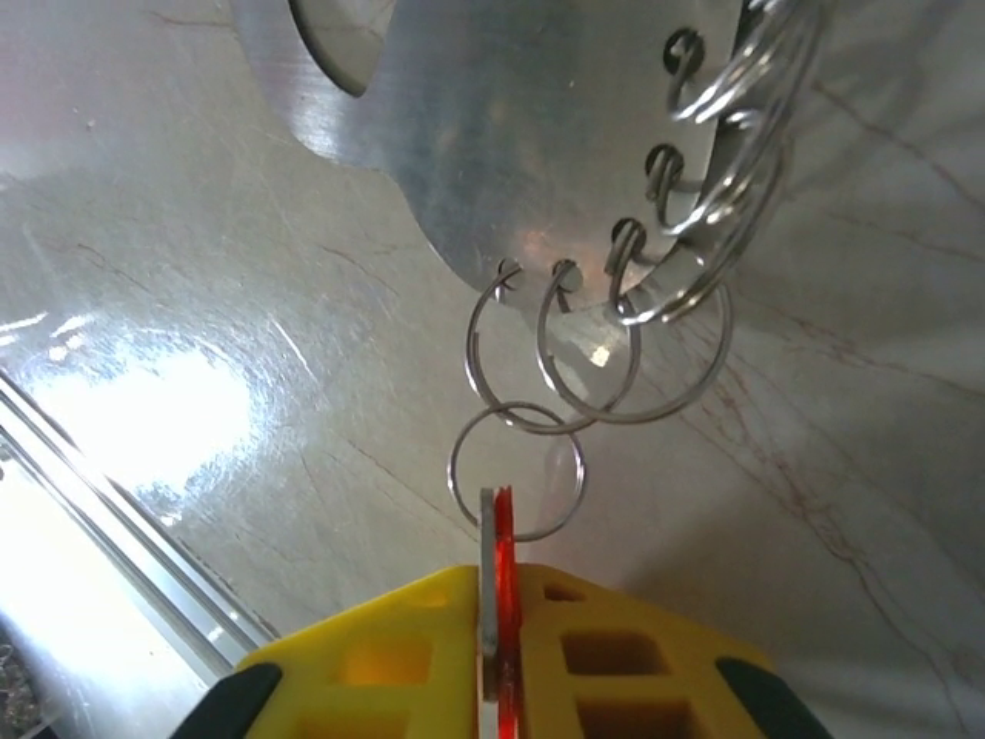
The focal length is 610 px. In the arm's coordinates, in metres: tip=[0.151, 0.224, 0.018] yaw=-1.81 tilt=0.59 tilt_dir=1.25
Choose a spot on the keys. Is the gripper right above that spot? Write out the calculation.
Keys: pixel (496, 591)
Going straight down, the gripper lands at: (532, 557)
Error right in the image ~ 0.008 m (as if seen from straight overhead; perspective puts the point's pixel left of the landing spot)
Error up in the image ~ 0.014 m (as if seen from straight overhead; perspective puts the point's pixel below the landing spot)
Image right, in the arm's axes = (cos(yaw), sin(yaw)) = (cos(-1.81), sin(-1.81)) = (-0.237, -0.972)
Image up, in the arm's axes = (-sin(yaw), cos(yaw)) = (0.972, -0.237)
Move = error right * image right + error up * image up = 0.008 * (-0.237, -0.972) + 0.014 * (0.972, -0.237) = (0.012, -0.011) m
New position = tip + move = (0.151, 0.224) + (0.012, -0.011) = (0.163, 0.213) m
Length of the move = sqrt(0.012**2 + (-0.011)**2) = 0.016 m
Lined up (within 0.02 m)? 0.016 < 0.02, so yes
